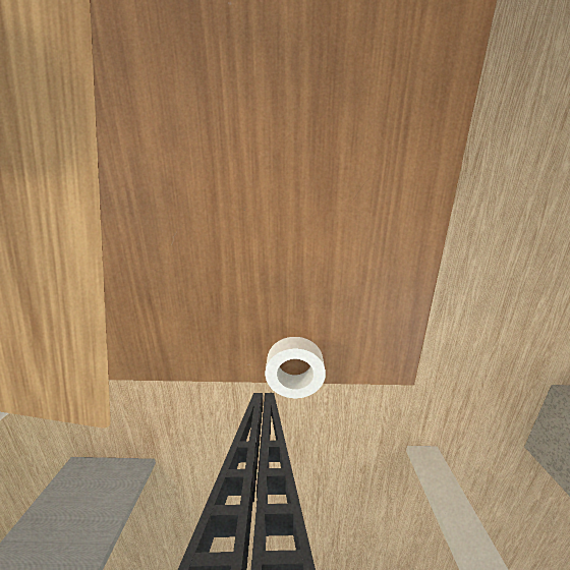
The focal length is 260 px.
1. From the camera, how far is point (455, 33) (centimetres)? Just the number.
15.8
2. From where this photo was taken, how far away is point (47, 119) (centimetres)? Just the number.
17.8
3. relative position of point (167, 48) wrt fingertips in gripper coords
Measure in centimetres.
left 6.3, then up 17.9, then forward 10.5
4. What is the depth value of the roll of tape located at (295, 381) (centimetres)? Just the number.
23.9
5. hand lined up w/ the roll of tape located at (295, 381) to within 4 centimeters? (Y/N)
N
